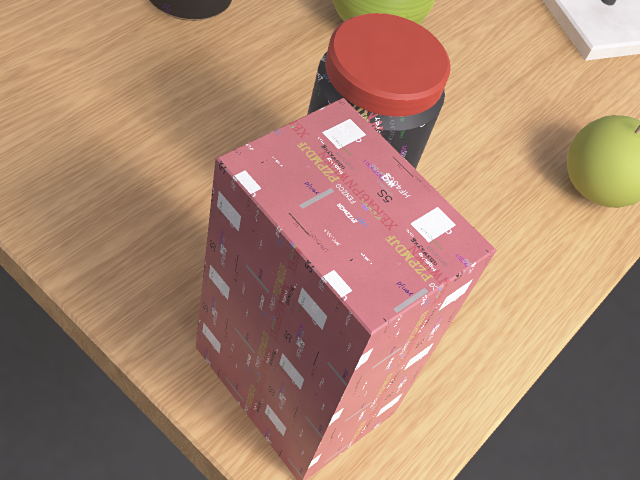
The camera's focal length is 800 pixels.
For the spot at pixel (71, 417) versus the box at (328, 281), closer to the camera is the box at (328, 281).
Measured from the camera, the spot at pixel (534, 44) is 25.5 inches away.
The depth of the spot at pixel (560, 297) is 19.8 inches.
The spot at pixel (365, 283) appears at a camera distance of 11.4 inches.
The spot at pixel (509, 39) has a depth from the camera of 25.4 inches.
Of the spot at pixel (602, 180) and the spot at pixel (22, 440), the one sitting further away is the spot at pixel (22, 440).
